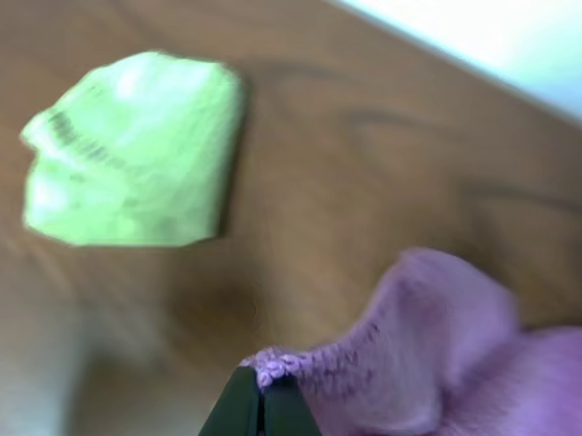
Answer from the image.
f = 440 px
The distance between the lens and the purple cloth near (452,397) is 29.5 centimetres.
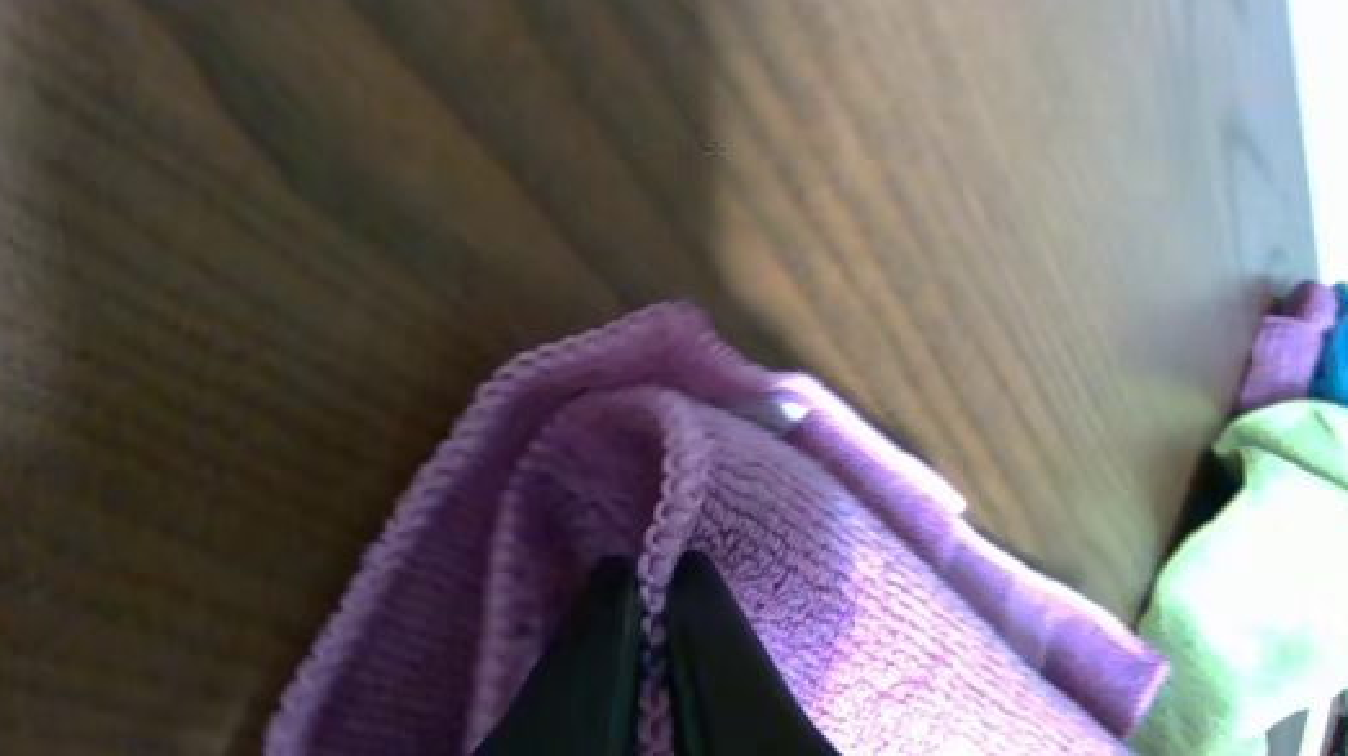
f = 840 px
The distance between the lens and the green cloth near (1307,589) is 39.1 centimetres.
